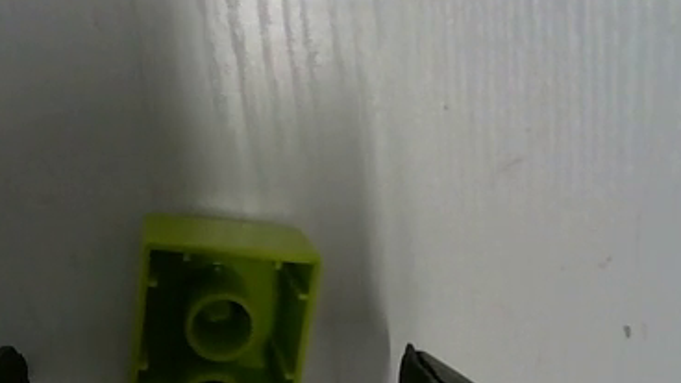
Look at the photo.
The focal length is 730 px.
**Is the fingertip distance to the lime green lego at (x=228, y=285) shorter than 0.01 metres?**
Nope

